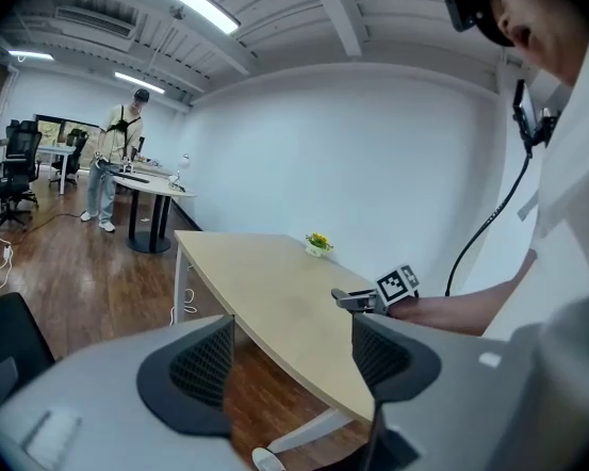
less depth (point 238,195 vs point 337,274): Point 337,274
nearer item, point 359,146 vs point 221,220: Point 359,146
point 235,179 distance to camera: 2.0 m
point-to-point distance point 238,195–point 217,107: 2.2 m
